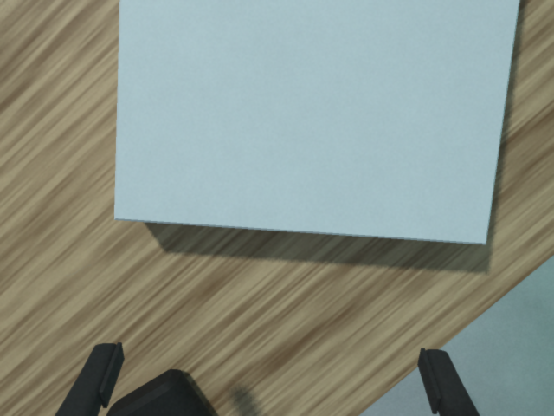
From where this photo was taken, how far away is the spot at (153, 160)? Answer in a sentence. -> The z-distance from the camera to the spot at (153, 160) is 17.9 cm.
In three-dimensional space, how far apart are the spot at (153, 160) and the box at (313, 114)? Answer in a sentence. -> Measured in 3D, the distance from the spot at (153, 160) to the box at (313, 114) is 5.8 cm.
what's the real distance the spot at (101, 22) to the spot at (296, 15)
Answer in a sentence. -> The distance separating the spot at (101, 22) and the spot at (296, 15) is roughly 8.0 cm.
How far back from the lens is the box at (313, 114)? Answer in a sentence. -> The range from the camera to the box at (313, 114) is 17.8 cm.
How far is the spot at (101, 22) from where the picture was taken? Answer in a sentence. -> From the viewpoint of this photo, the spot at (101, 22) is 19.9 cm away.
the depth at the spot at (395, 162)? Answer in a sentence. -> Seen from the camera, the spot at (395, 162) lies at a depth of 18.2 cm.
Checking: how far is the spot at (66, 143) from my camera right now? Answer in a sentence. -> The distance between the camera and the spot at (66, 143) comes out to 20.6 cm.
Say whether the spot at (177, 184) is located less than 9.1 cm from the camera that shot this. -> no
